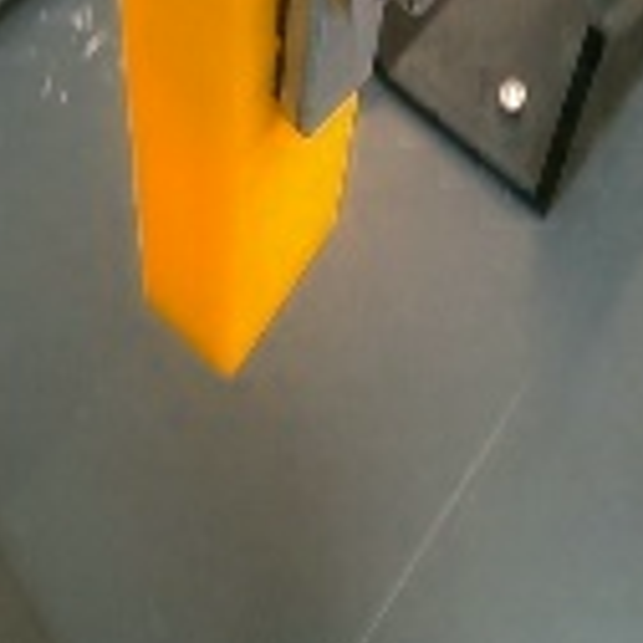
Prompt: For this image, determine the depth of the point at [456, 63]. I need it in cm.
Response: 33.9 cm

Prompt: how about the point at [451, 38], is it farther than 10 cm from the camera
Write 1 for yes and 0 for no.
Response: 1

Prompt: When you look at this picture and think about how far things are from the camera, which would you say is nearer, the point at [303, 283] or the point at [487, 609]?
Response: the point at [487, 609]

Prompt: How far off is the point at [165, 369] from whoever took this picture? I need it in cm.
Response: 28.5 cm

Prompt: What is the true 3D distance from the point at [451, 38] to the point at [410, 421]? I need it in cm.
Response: 13.3 cm

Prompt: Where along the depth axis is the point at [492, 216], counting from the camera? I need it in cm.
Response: 31.8 cm

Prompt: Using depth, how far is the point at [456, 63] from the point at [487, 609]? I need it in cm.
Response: 16.6 cm

